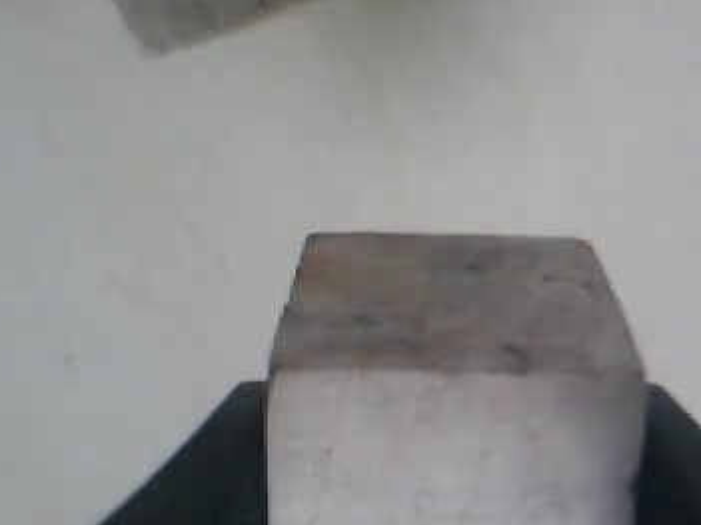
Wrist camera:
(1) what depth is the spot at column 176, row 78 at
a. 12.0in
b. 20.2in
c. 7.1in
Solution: c.
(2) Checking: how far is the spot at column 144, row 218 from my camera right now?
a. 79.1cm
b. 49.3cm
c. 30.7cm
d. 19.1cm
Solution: d.
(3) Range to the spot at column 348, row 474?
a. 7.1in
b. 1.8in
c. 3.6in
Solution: c.
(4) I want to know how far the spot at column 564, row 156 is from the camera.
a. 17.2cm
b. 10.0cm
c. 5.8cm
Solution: a.
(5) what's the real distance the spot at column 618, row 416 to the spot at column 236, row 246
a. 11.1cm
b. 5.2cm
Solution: a.
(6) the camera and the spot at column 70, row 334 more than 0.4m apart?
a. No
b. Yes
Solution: a.
